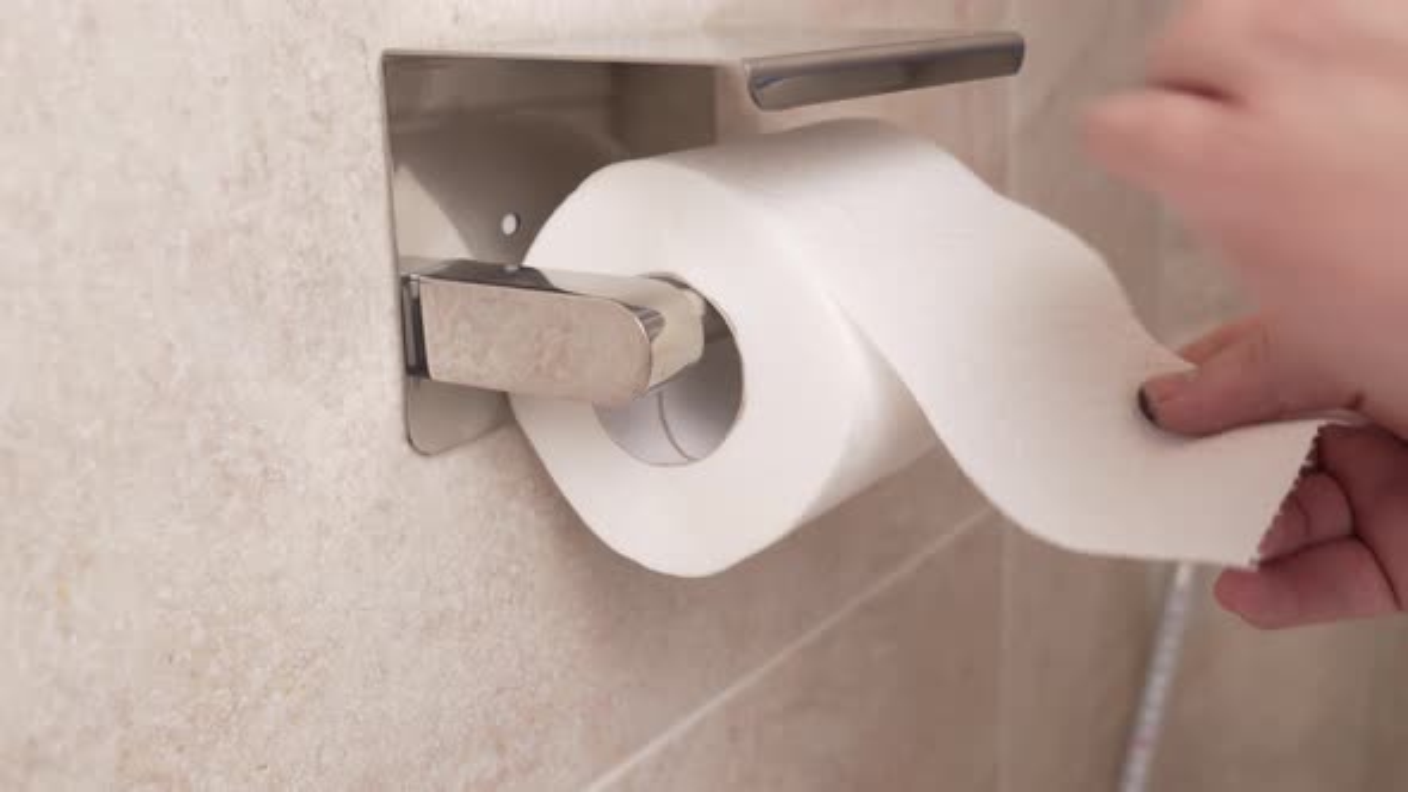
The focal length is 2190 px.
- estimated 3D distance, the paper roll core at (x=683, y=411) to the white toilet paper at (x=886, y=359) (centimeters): 7.8
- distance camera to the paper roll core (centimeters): 56.0
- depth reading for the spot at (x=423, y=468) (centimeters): 52.1
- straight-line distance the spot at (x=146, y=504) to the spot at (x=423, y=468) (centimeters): 8.2
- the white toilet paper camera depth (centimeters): 49.9
